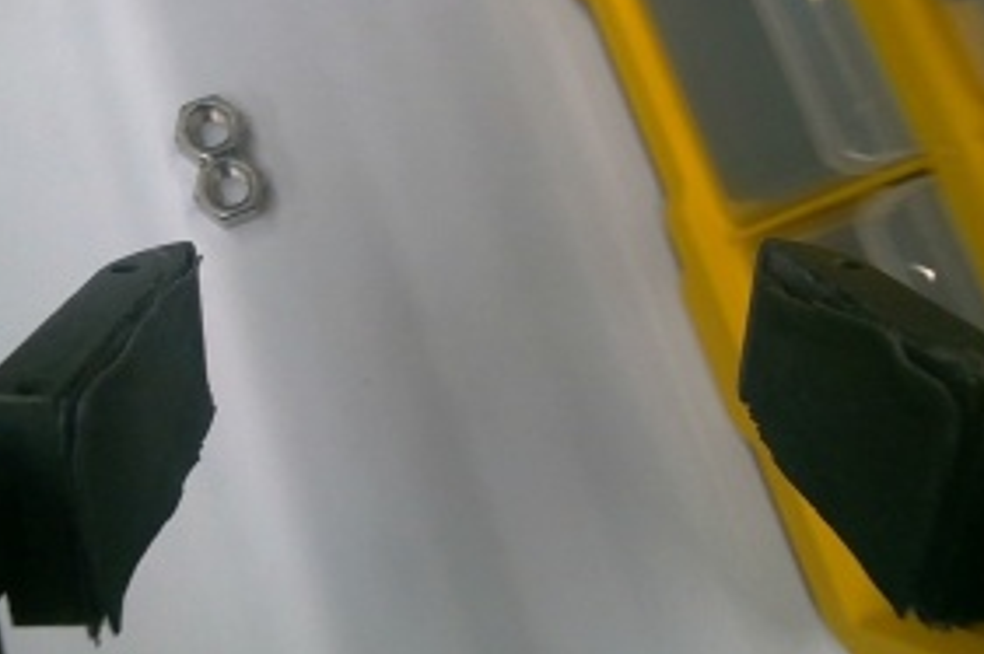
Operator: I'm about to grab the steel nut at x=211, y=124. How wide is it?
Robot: about 0.021 m
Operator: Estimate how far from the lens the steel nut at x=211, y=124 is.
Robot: about 0.258 m
